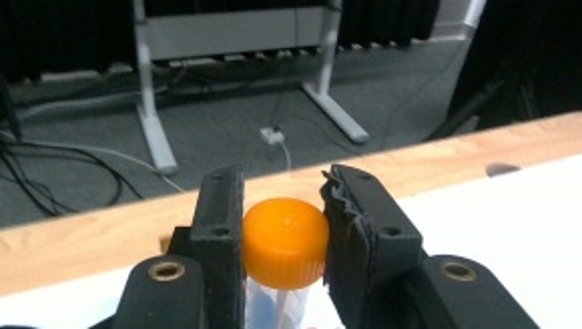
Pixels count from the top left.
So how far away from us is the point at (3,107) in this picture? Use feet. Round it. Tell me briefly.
Approximately 4 ft.
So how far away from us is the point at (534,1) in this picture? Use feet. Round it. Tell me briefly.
Approximately 4 ft.
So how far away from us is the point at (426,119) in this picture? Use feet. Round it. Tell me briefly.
Approximately 6 ft.
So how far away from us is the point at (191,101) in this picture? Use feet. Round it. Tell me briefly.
Approximately 6 ft.
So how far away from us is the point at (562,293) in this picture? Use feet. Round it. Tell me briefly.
Approximately 1 ft.
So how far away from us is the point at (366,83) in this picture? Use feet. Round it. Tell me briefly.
Approximately 7 ft.
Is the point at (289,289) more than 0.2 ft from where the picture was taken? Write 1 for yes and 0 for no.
1
